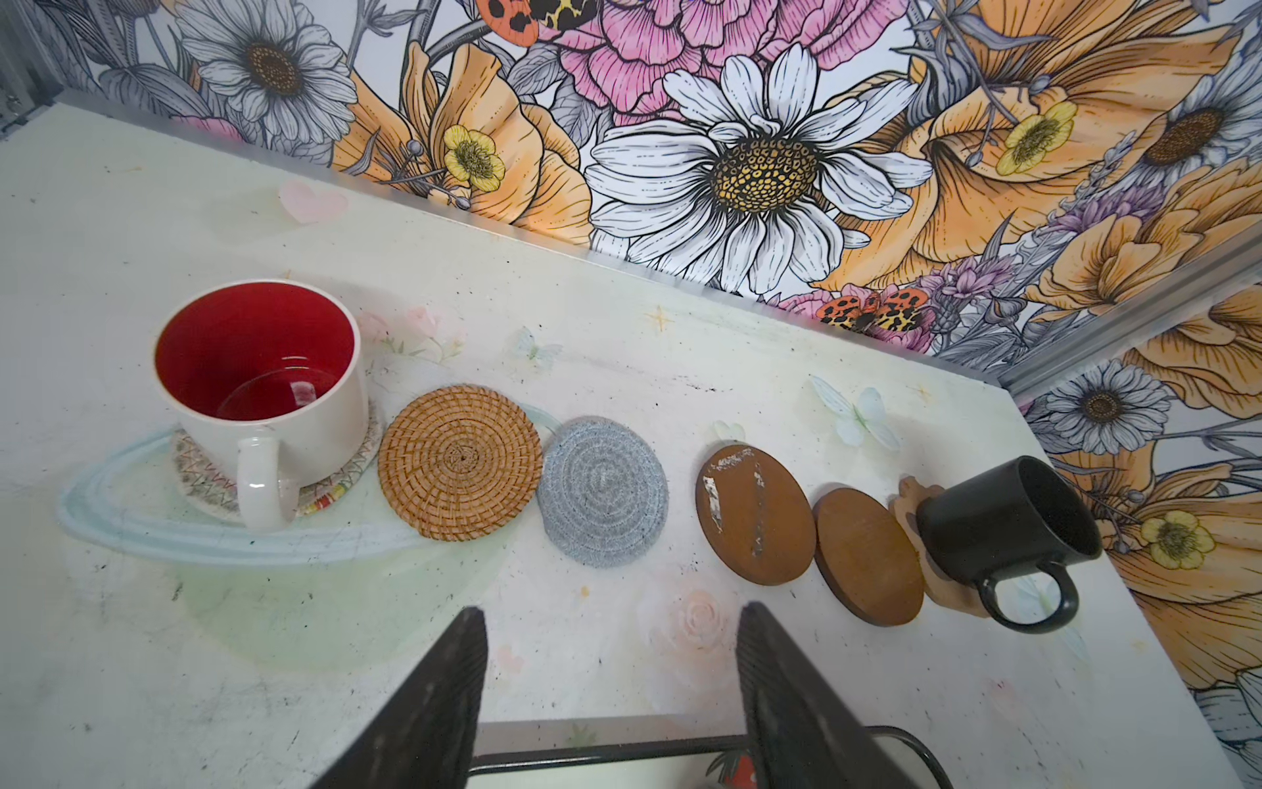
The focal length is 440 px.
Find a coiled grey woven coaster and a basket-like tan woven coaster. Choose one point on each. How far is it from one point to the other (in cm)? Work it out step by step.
Coiled grey woven coaster: at (602, 486), depth ≈ 33.6 cm
Basket-like tan woven coaster: at (462, 455), depth ≈ 31.1 cm
Gap across the image ≈ 10.0 cm
Depth gap = 33.6 - 31.1 = 2.5 cm
Straight-line distance = sqrt(gap across the image^2 + depth gap^2) = sqrt(10.0^2 + 2.5^2) = 10.3 cm
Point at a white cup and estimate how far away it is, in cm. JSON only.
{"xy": [256, 352], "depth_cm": 26.4}
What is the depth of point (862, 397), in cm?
52.8
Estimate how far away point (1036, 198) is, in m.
0.473
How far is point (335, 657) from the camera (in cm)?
23.4
